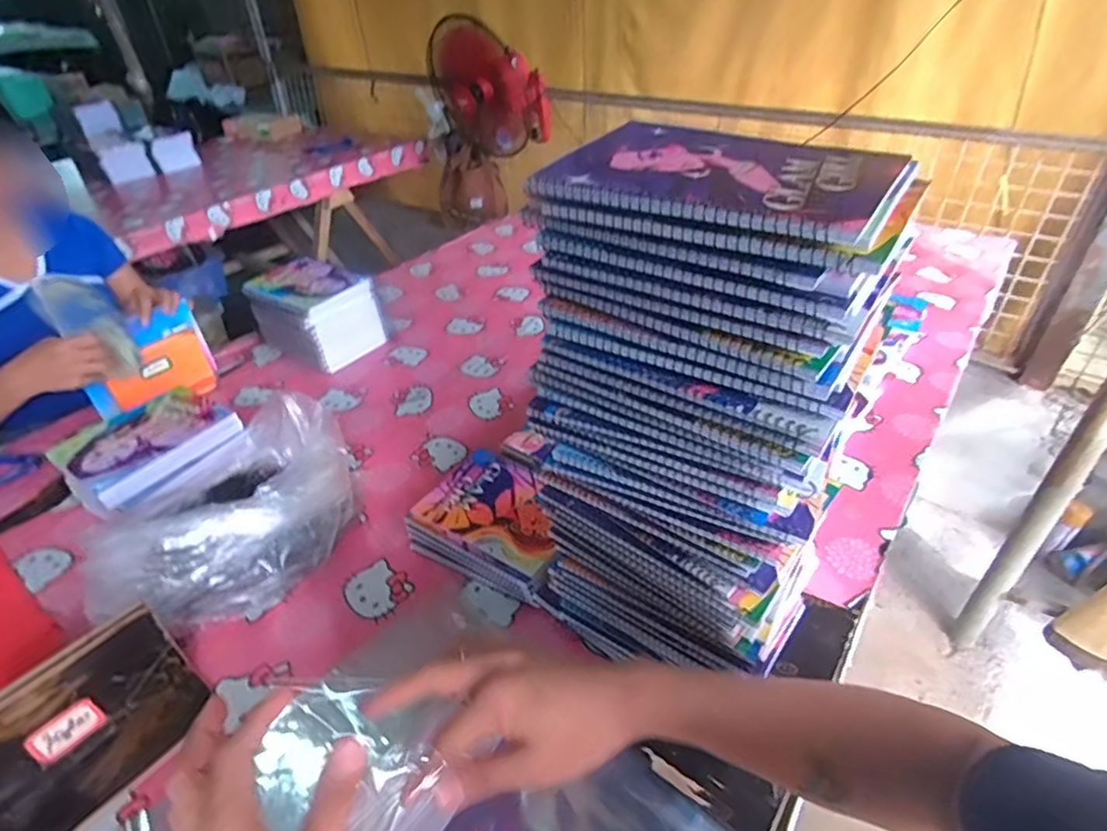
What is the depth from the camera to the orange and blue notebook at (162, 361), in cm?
103.3
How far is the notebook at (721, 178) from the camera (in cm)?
36.6
